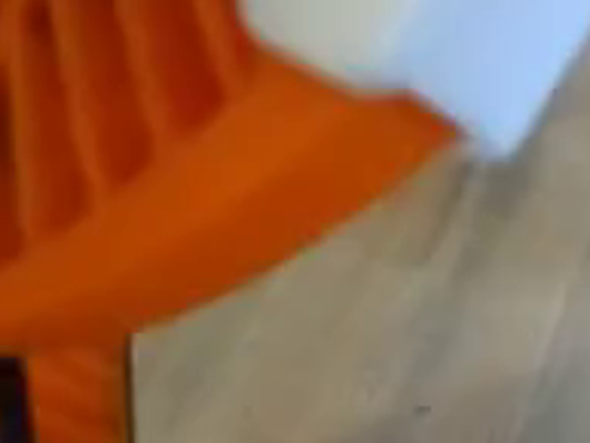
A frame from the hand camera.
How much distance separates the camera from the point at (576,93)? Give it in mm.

Estimated at 627 millimetres.

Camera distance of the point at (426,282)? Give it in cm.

The depth is 47.0 centimetres.

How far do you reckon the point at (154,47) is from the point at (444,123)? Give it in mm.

Roughly 30 millimetres.

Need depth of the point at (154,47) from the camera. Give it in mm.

112 millimetres from the camera.

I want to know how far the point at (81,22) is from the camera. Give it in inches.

4.7 inches or so.

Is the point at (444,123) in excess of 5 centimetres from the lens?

yep

